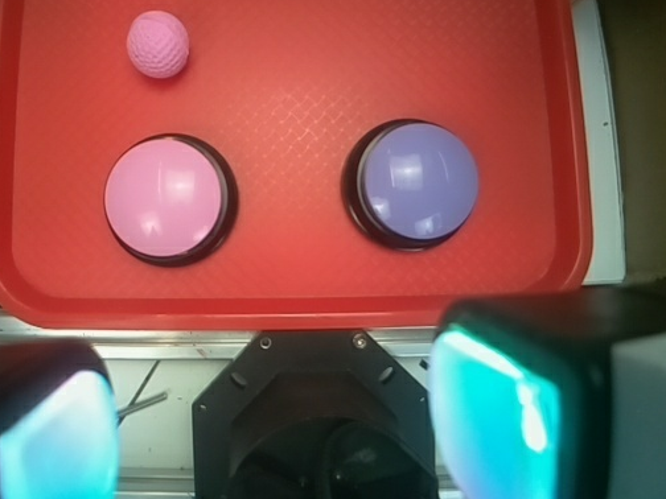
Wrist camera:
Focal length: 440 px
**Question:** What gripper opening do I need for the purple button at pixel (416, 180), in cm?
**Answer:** Roughly 7.7cm

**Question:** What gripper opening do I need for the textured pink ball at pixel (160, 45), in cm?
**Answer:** Roughly 4.2cm

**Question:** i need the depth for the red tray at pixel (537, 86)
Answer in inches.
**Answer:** Roughly 12.1in

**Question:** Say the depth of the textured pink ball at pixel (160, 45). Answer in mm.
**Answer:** Roughly 279mm

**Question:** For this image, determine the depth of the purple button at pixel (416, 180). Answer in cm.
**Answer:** Roughly 27.0cm

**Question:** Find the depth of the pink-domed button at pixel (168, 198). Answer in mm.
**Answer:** Roughly 266mm

